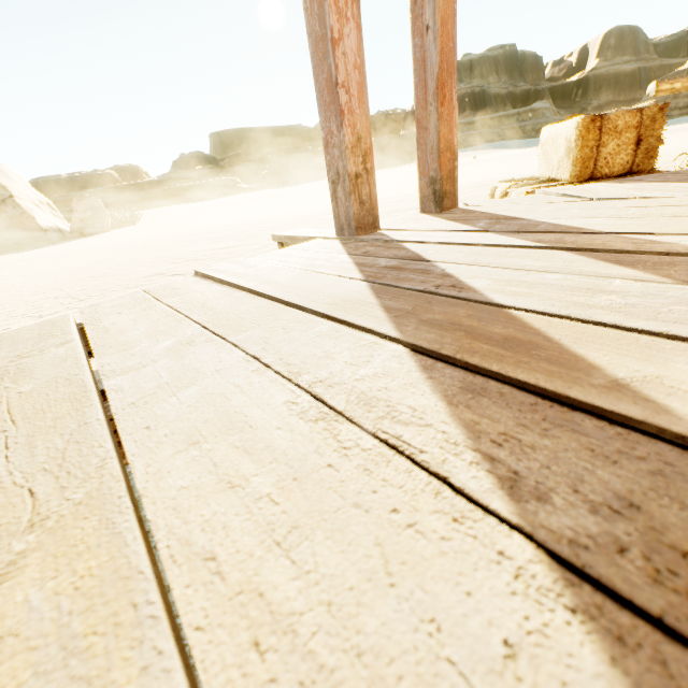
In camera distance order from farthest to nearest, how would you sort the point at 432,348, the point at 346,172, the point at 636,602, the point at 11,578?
1. the point at 346,172
2. the point at 432,348
3. the point at 11,578
4. the point at 636,602

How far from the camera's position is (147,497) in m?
0.40

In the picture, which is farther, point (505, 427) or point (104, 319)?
point (104, 319)

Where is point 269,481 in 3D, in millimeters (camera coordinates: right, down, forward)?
(-86, 157, 395)

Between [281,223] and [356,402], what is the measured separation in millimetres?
7726

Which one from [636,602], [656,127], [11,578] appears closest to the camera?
[636,602]

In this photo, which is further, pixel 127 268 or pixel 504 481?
pixel 127 268

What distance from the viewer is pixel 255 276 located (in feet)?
4.24

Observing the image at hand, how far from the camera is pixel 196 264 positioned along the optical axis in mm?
4363

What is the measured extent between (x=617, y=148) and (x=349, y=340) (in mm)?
2814

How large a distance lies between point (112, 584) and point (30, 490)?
0.78ft

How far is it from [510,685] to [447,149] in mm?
2345

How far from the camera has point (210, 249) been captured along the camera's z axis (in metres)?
5.42

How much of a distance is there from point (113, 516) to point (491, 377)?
0.51m

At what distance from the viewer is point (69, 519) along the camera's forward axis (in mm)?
390

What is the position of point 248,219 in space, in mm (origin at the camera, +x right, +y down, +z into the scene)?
(-2731, -3564, 9875)

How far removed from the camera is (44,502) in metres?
0.42

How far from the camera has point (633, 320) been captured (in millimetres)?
595

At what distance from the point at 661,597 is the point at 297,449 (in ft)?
1.13

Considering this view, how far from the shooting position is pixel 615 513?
0.30 meters

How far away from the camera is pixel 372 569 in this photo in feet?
0.95

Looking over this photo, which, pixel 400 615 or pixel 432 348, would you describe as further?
pixel 432 348

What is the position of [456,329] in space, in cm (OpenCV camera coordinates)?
(22, -3, 67)
